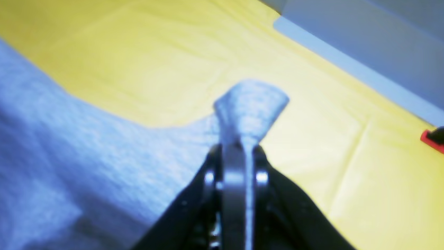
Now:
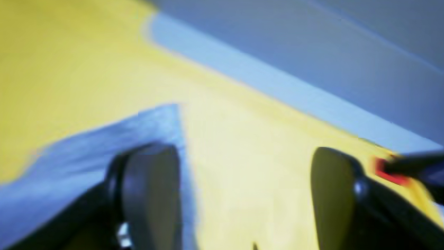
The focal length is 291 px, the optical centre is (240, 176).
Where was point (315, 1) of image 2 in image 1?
[398, 10]
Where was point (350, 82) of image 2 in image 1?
[420, 76]
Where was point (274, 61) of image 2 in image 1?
[363, 55]
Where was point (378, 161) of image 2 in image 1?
[430, 134]
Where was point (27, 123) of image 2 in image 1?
[207, 52]
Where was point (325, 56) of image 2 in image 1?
[402, 53]
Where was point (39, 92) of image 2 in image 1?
[215, 40]
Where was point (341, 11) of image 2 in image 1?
[417, 18]
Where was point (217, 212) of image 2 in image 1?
[297, 123]
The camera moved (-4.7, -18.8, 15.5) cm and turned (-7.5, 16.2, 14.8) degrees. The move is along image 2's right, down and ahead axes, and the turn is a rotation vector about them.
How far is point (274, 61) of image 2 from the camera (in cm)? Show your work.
Match in image 1: (363, 55)
Lens distortion: small
With the camera's turn undone = (363, 55) rotated by (7.5, -16.2, -14.8) degrees = (241, -1)
Disparity in y = -1 − 61 = -62 px
Pixels from centre = -1 − 176 = -177 px
Depth = (focal length × move down − pixels from centre × move ahead) / disparity = (291 × (-18.8) − (-177) × 15.5) / (-62) = (-5470.8 − (-2743.5)) / (-62) = -2727.3 / (-62) = 44.0 cm
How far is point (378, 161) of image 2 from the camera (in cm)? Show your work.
Match in image 1: (430, 134)
Lens distortion: small
With the camera's turn undone = (430, 134) rotated by (7.5, -16.2, -14.8) degrees = (314, 68)
Disparity in y = 68 − 161 = -93 px
Pixels from centre = 68 − 176 = -108 px
Depth = (focal length × move down − pixels from centre × move ahead) / disparity = (291 × (-18.8) − (-108) × 15.5) / (-93) = (-5470.8 − (-1674)) / (-93) = -3796.8 / (-93) = 40.8 cm
